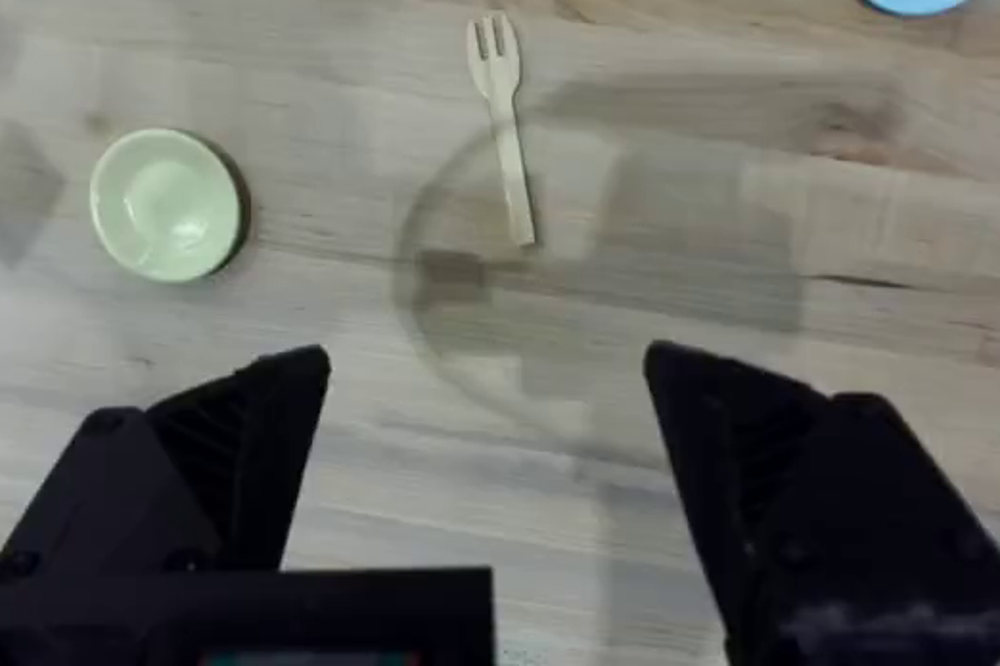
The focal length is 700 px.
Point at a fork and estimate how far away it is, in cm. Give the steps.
Pixel: (493, 35)
Edge pixels: (485, 16), (531, 243)
Span in the image = √((531 - 485)² + (243 - 16)²) = 232 px
Physical span ≈ 11.4 cm
Depth = focal length × physical span / span in the image = 700 × 11.4 / 232 = 34.4 cm
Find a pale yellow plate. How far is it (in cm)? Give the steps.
Pixel: (163, 196)
Edge pixels: (90, 204), (240, 204)
Span in the image = 240 - 90 = 150 px
Physical span ≈ 8.0 cm
Depth = focal length × physical span / span in the image = 700 × 8.0 / 150 = 37.3 cm
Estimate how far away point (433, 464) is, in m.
0.399
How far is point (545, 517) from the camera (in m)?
0.402
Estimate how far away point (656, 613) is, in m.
0.411
